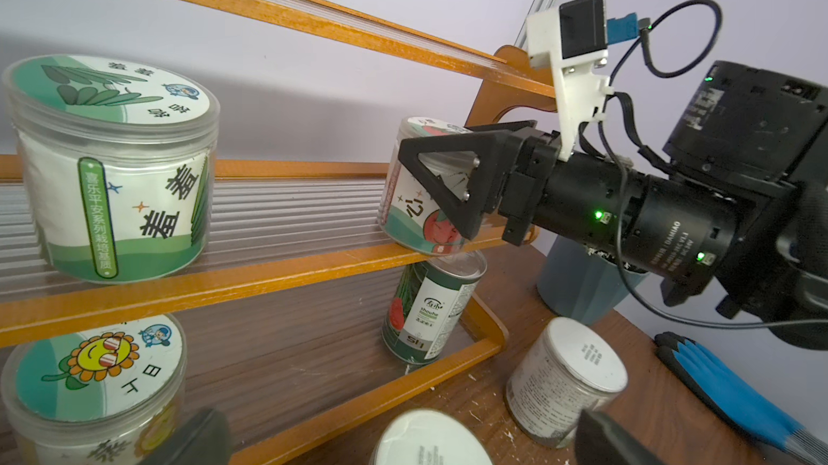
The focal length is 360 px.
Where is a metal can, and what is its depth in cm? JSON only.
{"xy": [436, 286], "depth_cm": 33.4}
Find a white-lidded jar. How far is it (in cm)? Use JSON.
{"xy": [116, 124], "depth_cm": 15.1}
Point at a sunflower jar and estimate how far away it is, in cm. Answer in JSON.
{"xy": [91, 386], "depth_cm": 19.5}
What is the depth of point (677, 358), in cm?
54.9
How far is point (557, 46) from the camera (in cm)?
22.6
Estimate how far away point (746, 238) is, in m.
0.21
